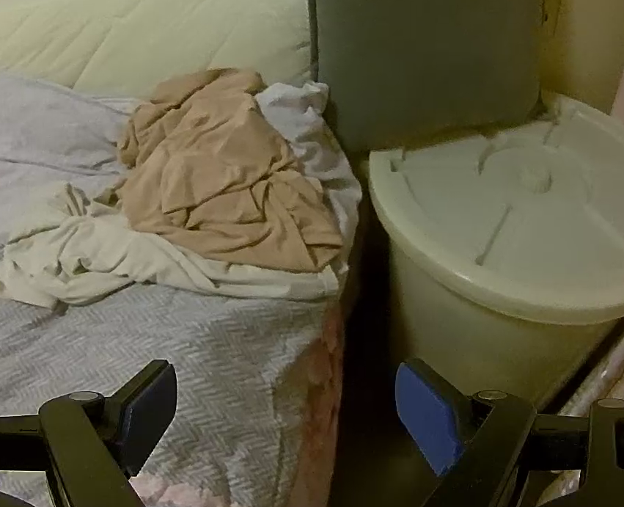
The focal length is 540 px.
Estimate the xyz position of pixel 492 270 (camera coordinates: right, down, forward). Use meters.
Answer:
(0.215, 0.021, 0.633)

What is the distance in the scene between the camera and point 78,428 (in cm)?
8.0

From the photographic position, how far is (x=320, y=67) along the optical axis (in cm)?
71.0

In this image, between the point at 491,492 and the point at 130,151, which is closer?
the point at 491,492

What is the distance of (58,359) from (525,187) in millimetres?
642

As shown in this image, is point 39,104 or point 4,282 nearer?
point 4,282

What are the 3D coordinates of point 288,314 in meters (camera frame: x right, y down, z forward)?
(-0.025, 0.066, 0.595)

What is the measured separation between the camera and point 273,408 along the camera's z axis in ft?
1.79

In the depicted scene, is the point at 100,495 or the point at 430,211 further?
the point at 430,211

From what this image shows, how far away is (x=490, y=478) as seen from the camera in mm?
69

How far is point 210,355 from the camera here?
1.717 feet

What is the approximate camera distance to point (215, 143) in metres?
0.65

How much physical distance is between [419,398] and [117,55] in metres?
0.77

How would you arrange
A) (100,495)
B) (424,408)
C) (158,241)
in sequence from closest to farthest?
(100,495)
(424,408)
(158,241)

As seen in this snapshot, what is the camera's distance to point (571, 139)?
2.642 ft

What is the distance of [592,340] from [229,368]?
51.5cm

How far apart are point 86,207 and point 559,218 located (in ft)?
2.07

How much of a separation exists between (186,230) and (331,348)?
245 mm

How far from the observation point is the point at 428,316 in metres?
0.75

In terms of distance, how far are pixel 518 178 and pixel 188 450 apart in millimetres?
569

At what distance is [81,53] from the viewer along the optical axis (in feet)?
2.46

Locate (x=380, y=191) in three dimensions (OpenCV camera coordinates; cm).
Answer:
(9.2, -8.1, 72.5)

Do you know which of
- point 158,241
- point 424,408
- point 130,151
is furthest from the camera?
point 130,151
